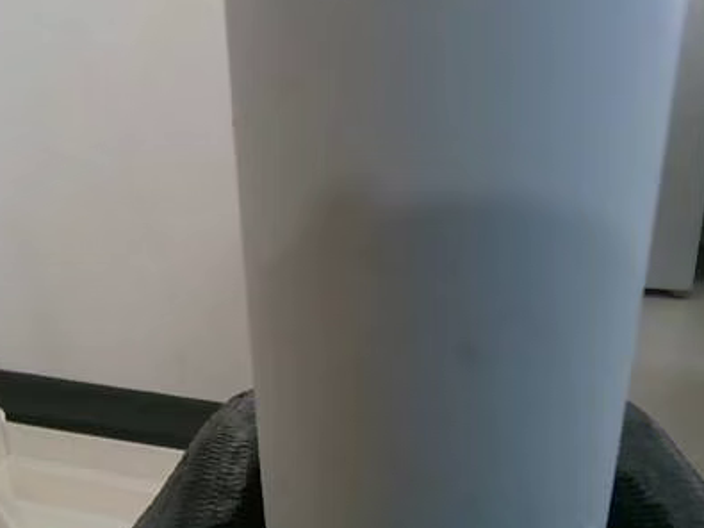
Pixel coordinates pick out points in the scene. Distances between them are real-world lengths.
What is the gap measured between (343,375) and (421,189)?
1.5 cm

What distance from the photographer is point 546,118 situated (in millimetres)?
53

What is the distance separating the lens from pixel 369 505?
5.4cm

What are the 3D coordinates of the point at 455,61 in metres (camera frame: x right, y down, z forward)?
(0.007, -0.014, 0.052)

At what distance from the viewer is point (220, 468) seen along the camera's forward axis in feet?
0.221

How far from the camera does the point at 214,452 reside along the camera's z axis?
0.069 m

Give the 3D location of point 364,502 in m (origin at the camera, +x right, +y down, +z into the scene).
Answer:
(0.001, 0.018, 0.054)

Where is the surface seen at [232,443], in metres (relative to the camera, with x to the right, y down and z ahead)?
(-0.012, 0.018, 0.071)

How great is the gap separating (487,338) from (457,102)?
0.017 meters

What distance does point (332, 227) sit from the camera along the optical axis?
5.5 centimetres

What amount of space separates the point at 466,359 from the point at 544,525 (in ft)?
0.048

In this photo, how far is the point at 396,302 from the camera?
5.3cm

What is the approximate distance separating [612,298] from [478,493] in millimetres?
18

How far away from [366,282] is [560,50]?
0.069 feet

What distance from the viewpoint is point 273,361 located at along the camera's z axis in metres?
0.057

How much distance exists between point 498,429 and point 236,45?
36 millimetres

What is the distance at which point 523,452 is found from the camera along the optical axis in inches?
2.07

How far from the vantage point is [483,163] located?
0.053m
